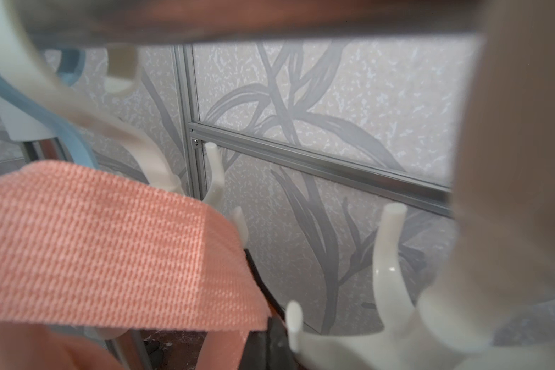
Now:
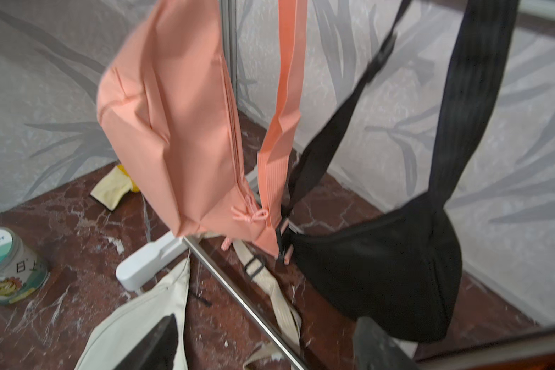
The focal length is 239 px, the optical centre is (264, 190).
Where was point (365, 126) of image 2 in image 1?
[361, 302]
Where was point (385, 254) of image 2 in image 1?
out of view
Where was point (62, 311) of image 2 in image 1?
out of view
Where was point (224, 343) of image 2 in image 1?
out of view
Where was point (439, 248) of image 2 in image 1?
moved
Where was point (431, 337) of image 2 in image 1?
out of view
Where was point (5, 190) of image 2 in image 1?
out of view
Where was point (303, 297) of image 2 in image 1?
out of view
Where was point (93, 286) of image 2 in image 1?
out of view
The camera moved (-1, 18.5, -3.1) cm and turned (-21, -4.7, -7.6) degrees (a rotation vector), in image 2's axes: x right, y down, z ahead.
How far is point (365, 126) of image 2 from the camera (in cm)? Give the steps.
In image 1: (361, 302)
Lens distortion: small, but non-square pixels can throw off triangulation
Estimated depth: about 53.3 cm
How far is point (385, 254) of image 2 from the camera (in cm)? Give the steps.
In image 1: out of view, so can't triangulate
Estimated depth: about 24.8 cm
